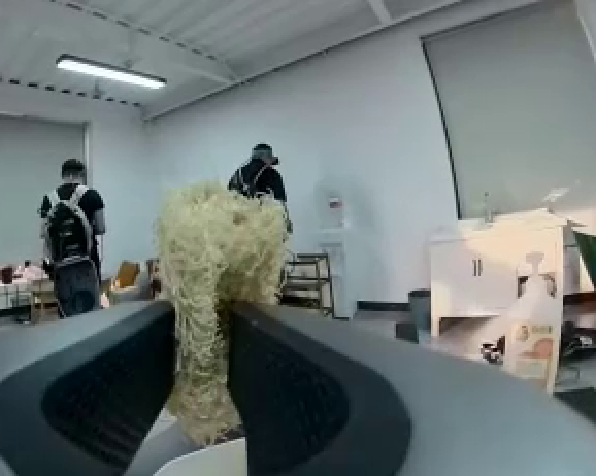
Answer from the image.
Input: Could you figure out which of the spot at pixel (304,165) and the spot at pixel (456,297) is farther away?
Output: spot at pixel (304,165)
Input: What's the 3D distance the spot at pixel (456,297) to the spot at pixel (304,165) (metres)? Just the number.
Output: 1.82
Input: Let me know the depth of the spot at pixel (25,91). Use metres. Just the number.
Output: 2.45
Input: I'm wondering how far the spot at pixel (467,143) is from the spot at pixel (316,303). Use metres. Just the number.
Output: 1.95
Input: Looking at this photo, what's the depth of the spot at pixel (50,303) (metres)? Just the number.
Output: 2.85
Input: The spot at pixel (205,134) closer than the spot at pixel (467,143)? True or false?
Output: False.
Input: the depth at the spot at pixel (316,303) (metres)? Just the number.
Output: 3.07
